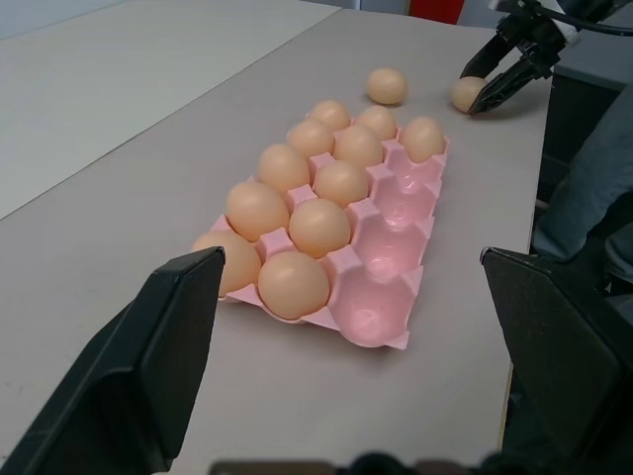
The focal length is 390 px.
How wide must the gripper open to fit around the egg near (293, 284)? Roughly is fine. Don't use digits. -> four centimetres
